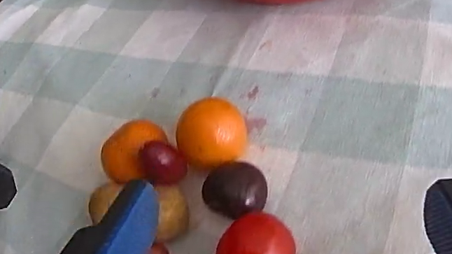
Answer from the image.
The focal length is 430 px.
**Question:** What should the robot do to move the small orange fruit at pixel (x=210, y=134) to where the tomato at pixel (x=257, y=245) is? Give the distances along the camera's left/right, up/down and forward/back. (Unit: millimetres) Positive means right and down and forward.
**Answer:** (24, 37, -41)

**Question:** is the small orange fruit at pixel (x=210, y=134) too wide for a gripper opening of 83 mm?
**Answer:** No.

